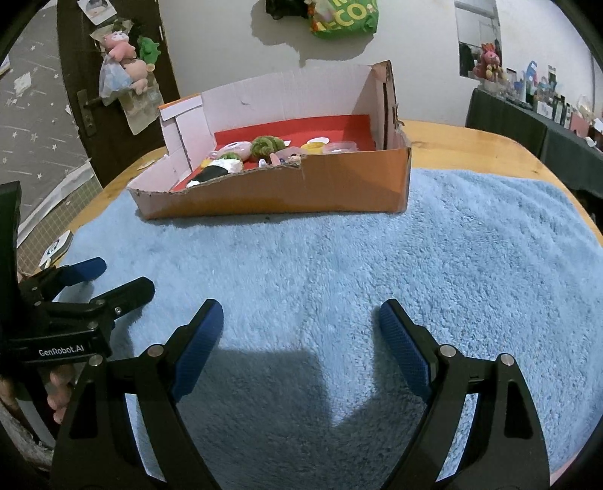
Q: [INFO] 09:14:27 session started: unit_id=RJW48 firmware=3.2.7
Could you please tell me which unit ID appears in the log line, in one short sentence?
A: The unit ID is RJW48.
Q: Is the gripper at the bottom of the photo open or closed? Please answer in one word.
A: Open
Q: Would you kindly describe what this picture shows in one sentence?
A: A gripper with two dark fingers is held over a blue fluffy cloth on a wooden table, with an open cardboard box of small colourful items towards the back and another gripper at the left.
Q: Need the camera-distance difference: the round wooden table near (x=470, y=151) minus the orange cardboard box near (x=301, y=192). No need to be exact.
A: 0.10 m
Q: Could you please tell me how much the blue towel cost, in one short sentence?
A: I can't tell the towel's price from the photo.
